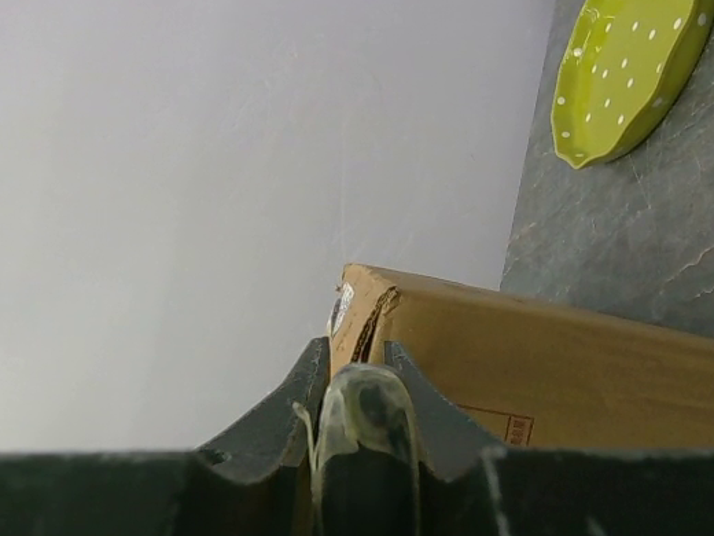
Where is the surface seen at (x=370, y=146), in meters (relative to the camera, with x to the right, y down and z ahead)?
(0.018, -0.159, 0.704)

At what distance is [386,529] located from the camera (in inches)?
3.06

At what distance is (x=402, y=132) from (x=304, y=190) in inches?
5.94

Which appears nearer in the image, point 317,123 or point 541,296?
point 541,296

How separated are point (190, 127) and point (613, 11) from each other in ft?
1.621

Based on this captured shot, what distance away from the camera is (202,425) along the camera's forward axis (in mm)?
677

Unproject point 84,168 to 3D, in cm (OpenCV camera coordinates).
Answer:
(-34.2, -12.5, 67.7)

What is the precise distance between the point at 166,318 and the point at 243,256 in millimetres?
123

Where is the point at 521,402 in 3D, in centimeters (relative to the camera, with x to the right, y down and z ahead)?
(6.2, 5.0, 19.9)

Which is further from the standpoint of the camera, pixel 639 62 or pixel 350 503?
pixel 639 62

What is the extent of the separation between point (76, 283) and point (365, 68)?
1.511 ft

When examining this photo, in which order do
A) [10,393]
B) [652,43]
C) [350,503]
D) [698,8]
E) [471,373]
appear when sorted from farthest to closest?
1. [10,393]
2. [652,43]
3. [698,8]
4. [471,373]
5. [350,503]

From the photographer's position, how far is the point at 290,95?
27.53 inches

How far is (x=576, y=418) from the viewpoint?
0.201 metres

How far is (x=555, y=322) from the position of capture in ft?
0.668

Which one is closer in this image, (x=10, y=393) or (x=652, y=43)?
(x=652, y=43)

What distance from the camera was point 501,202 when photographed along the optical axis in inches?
28.05

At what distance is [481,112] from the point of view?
0.715 metres

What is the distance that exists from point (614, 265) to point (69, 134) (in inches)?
25.33

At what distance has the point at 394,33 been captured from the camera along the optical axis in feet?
2.332

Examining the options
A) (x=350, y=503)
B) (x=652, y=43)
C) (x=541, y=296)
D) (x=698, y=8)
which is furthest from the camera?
(x=541, y=296)

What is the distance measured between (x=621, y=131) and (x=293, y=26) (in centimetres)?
46.3

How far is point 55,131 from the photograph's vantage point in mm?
676
